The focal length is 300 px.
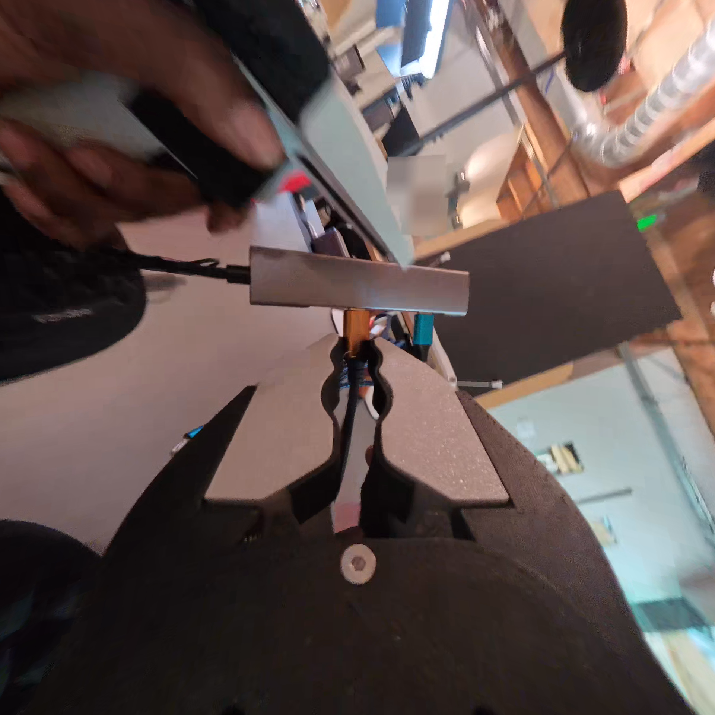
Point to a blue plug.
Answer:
(423, 329)

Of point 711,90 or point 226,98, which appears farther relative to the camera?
point 711,90

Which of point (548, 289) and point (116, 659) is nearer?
point (116, 659)

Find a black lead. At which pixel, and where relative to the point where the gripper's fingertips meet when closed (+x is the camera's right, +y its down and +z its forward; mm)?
[181, 266], offset (-96, -42, 19)

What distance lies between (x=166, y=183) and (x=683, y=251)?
473.8cm

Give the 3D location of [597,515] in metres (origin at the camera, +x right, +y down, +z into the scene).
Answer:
(3.382, 2.219, 4.220)

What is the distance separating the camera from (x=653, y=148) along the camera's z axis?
103.06 inches

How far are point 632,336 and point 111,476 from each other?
2.474 ft

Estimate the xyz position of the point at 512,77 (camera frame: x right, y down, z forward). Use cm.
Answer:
(206.7, -372.5, 398.8)

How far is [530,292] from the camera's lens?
22.05 inches

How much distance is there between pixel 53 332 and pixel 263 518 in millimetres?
145

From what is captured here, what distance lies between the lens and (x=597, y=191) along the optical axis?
349.9 cm

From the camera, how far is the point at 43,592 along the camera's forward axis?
10.3 centimetres

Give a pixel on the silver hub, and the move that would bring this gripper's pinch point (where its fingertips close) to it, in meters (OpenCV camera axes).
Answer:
[358, 284], offset (0.000, -0.023, -0.018)

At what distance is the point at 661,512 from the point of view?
3.994 meters

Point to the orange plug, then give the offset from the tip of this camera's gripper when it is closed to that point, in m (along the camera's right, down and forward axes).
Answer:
(356, 329), offset (0.000, -0.004, -0.013)

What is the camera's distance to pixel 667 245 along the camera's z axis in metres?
3.283

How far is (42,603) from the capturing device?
10.2 cm

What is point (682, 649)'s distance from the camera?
11.743ft

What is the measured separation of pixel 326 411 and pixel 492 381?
20.92 inches

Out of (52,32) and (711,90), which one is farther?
(711,90)
